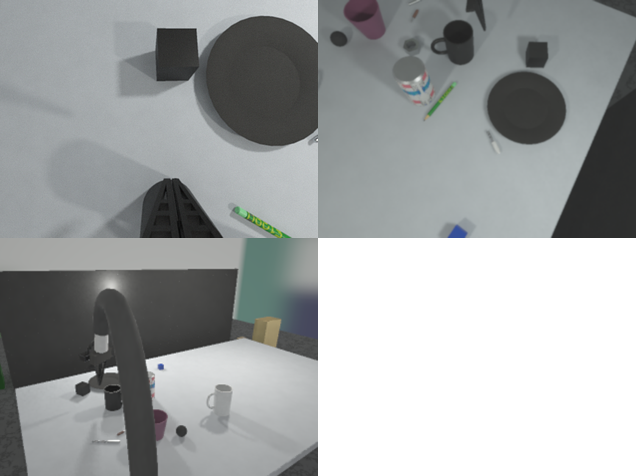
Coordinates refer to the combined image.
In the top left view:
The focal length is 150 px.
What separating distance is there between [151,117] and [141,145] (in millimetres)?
41

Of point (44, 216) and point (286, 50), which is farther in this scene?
point (286, 50)

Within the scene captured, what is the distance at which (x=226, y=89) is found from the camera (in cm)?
20.3

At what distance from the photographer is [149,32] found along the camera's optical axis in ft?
0.70

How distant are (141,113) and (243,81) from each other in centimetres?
15.4

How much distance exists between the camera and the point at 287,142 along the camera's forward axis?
7.76 inches

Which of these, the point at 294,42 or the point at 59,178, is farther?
the point at 294,42

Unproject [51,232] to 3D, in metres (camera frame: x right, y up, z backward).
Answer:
(-0.132, -0.141, -0.181)

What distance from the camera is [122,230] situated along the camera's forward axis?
187 mm

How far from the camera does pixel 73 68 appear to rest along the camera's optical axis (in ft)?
0.66

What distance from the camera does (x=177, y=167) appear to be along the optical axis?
19.8cm

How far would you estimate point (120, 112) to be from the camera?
0.20 metres

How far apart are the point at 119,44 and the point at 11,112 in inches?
6.58

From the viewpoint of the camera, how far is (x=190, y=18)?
0.718 feet

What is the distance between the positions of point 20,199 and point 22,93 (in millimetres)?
134

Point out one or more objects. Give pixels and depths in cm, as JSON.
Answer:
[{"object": "pen", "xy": [260, 223], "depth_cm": 19.0}, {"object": "plate", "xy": [265, 80], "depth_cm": 21.4}, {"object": "cube", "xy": [176, 54], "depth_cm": 16.4}]

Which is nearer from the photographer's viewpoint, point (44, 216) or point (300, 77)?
point (44, 216)

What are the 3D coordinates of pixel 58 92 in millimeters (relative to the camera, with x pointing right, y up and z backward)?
(-134, 36, -196)
